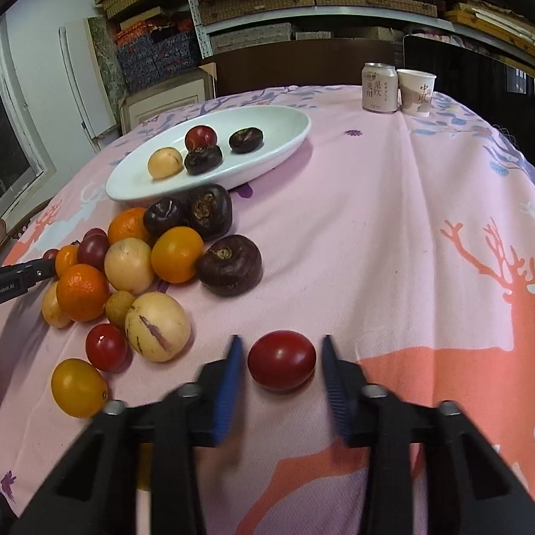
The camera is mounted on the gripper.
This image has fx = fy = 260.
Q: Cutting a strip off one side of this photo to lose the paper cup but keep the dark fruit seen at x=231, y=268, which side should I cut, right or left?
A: Right
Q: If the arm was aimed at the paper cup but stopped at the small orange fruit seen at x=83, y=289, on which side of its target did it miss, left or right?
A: Left
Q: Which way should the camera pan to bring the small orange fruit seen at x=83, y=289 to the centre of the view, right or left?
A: Left
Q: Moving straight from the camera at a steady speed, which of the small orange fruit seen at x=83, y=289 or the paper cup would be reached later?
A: The paper cup
